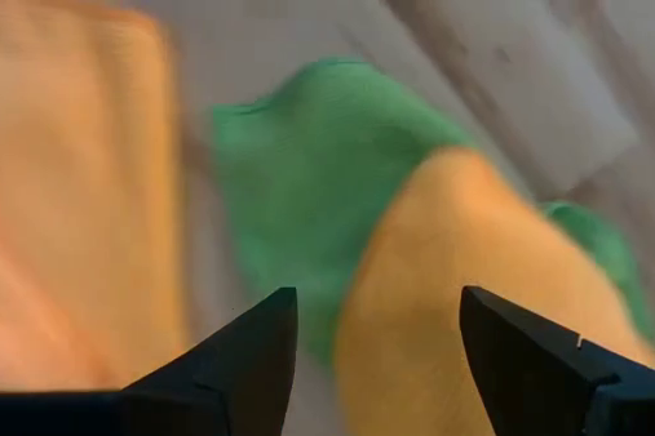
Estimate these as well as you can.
Q1. If the image were mirrored left to right before planning, on which side, right or left, would the cloth seen at <54, 243> appear?
A1. right

Q2. If the cloth seen at <54, 243> must leave the photo by the nearest side, which way does it travel, right or left?
A2. left

